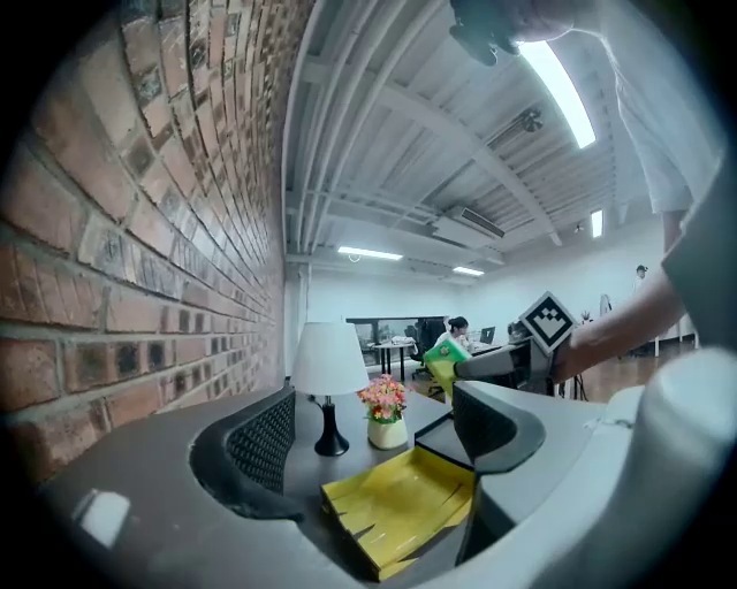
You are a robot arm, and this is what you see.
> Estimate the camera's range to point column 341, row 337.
It's 418 millimetres away.
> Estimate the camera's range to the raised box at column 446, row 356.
It's 242 millimetres away.
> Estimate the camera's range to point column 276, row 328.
It's 2140 millimetres away.
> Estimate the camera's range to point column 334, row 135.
It's 1052 millimetres away.
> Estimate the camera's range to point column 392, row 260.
It's 4150 millimetres away.
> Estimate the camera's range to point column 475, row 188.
It's 2010 millimetres away.
